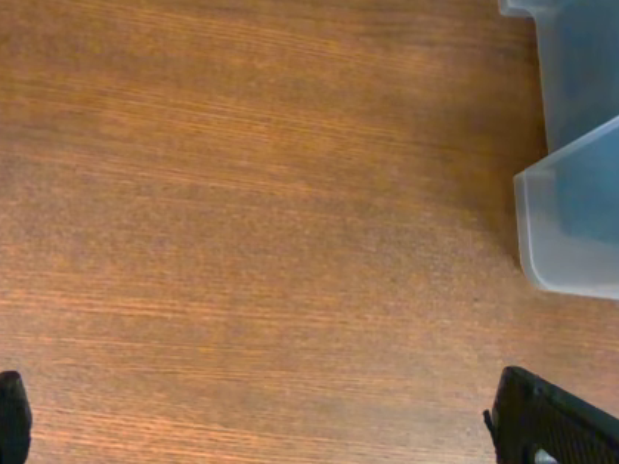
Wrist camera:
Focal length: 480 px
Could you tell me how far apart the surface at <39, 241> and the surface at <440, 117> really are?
Straight line: 23.0cm.
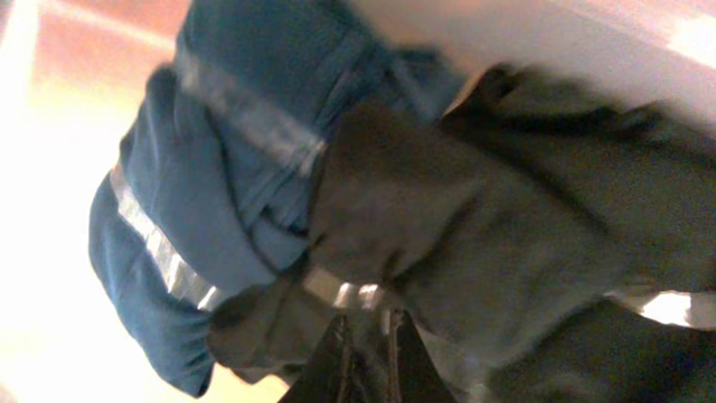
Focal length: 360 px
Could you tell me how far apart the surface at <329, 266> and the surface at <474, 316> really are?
Straight line: 6.0cm.
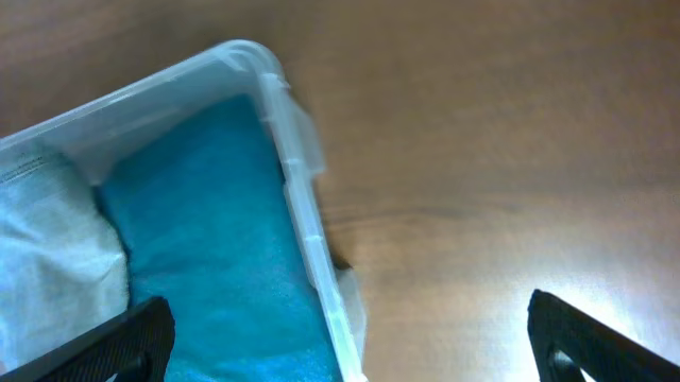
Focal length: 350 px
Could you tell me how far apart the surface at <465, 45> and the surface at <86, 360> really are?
Straight line: 35.5cm.
